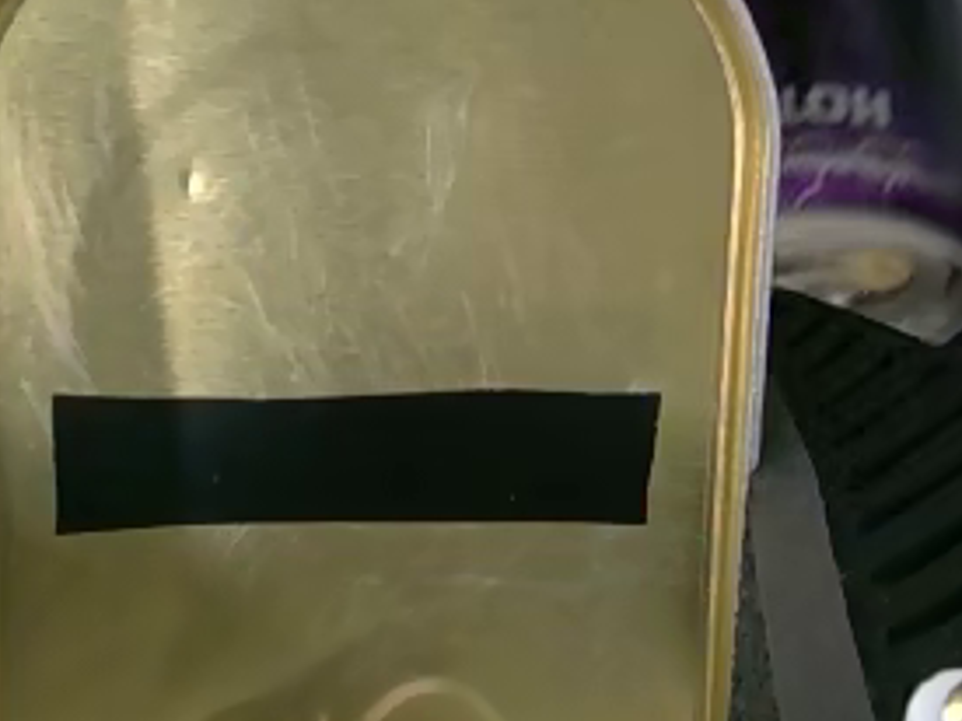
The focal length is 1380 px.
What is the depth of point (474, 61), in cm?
9.2
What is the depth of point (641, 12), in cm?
9.3
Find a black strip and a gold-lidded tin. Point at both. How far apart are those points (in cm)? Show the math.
Black strip: pixel (484, 460), depth ≈ 9.5 cm
Gold-lidded tin: pixel (358, 180), depth ≈ 9.2 cm
Difference across the image ≈ 2.1 cm
Depth difference = 9.5 − 9.2 = 0.3 cm
Total distance = √(difference across the image² + depth difference²) = √(2.1² + 0.3²) = 2.1 cm
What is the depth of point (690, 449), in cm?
9.6
